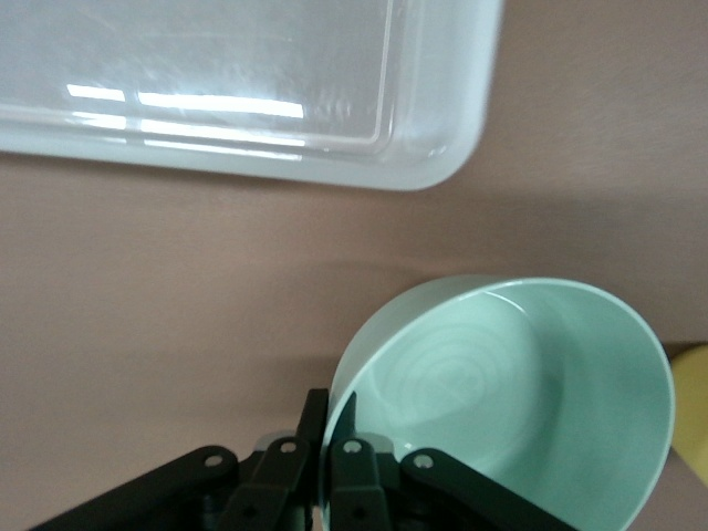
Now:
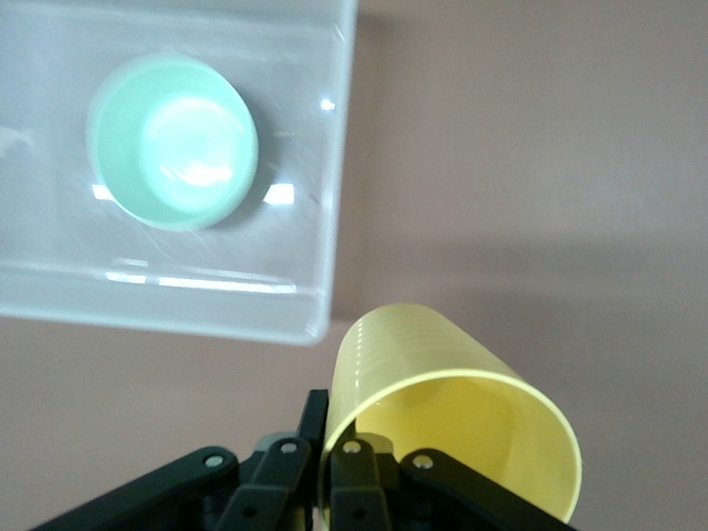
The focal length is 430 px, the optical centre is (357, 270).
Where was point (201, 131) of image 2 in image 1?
out of view
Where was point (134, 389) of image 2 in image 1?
[31, 332]
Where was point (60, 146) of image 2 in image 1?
out of view
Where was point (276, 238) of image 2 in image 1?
[296, 24]
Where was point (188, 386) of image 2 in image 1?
[132, 326]
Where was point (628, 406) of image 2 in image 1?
out of view
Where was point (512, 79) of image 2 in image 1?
out of view
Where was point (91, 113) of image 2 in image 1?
out of view
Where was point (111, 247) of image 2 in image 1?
out of view
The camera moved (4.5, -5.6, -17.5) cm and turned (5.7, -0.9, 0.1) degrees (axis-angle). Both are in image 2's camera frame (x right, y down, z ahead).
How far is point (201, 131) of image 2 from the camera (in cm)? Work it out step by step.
Match in image 1: out of view, so can't triangulate
Estimated depth: about 34.6 cm
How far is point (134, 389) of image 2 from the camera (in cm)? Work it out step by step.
Match in image 1: (31, 332)
Lens distortion: small
With the camera's turn undone = (31, 332) rotated by (-5.7, 0.9, -0.1) degrees = (35, 376)
Shift in x = 35 - 134 = -99 px
Pixels from centre = 35 - 357 = -322 px
Depth = (focal length * move right - pixels from centre * move ahead) / shift = (430 * 4.5 - (-322) * (-17.5)) / (-99) = (1935 - 5635) / (-99) = -3700 / (-99) = 37.4 cm
